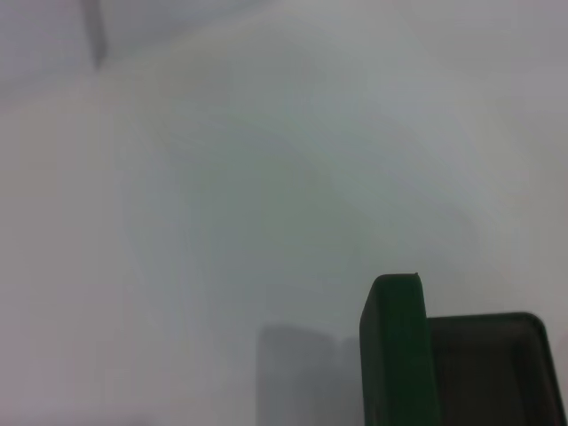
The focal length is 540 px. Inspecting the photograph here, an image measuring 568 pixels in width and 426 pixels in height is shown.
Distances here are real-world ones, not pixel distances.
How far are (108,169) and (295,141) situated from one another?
4.86 inches

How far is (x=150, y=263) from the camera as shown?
12.45 inches

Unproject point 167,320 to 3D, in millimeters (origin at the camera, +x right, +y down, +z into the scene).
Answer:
(-61, 58, 300)

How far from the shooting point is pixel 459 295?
318 mm

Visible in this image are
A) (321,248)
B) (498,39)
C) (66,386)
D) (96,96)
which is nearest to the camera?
(66,386)

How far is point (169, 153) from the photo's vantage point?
0.356 m

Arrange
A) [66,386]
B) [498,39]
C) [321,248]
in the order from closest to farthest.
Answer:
1. [66,386]
2. [321,248]
3. [498,39]

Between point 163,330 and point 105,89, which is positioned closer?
point 163,330

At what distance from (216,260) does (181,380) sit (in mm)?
71

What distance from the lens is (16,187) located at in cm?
33.5

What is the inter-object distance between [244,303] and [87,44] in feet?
0.714

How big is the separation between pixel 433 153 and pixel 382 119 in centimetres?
4.4

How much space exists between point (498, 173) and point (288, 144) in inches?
5.60

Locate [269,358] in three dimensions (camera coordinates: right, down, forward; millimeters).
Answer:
(-5, 77, 292)

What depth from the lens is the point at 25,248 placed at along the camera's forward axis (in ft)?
1.036

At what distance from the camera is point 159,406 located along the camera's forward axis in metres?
0.276

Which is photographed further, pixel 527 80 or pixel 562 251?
pixel 527 80

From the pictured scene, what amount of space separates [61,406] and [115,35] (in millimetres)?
249

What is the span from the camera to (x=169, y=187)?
343mm

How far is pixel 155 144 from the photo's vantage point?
0.359 m

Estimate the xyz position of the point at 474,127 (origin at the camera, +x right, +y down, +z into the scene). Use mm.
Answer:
(139, -63, 386)

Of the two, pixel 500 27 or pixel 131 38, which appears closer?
pixel 131 38

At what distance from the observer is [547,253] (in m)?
0.336
